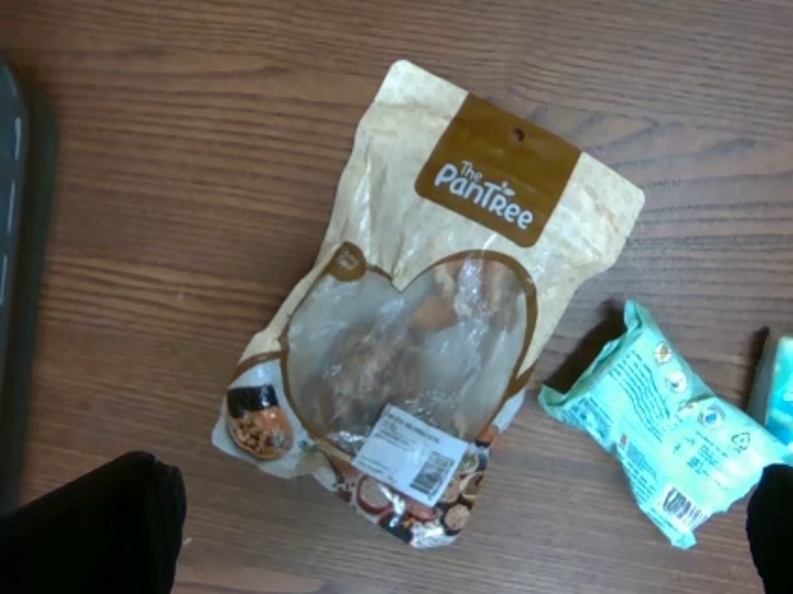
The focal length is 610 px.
> Quick one: in the image, is the teal packet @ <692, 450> right of the tan Pantree snack bag @ <484, 216> or left of it?
right
> To reach the tan Pantree snack bag @ <484, 216> in this image, which way should the teal packet go vertically?
up
> Quick check: is the tan Pantree snack bag @ <484, 216> more than 190 millimeters wide? (Y/N)
N
